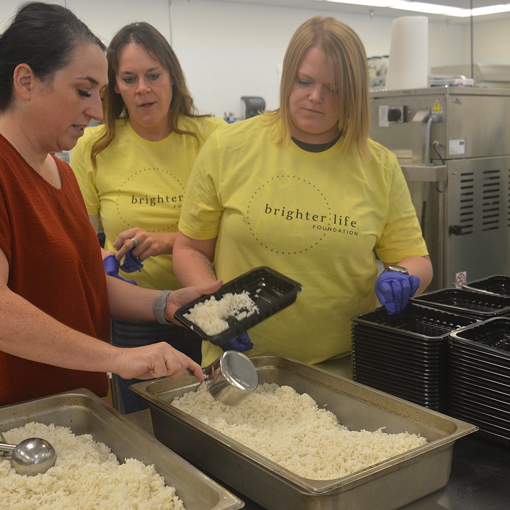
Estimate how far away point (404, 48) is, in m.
3.236
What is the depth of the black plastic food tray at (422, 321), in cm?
147.3
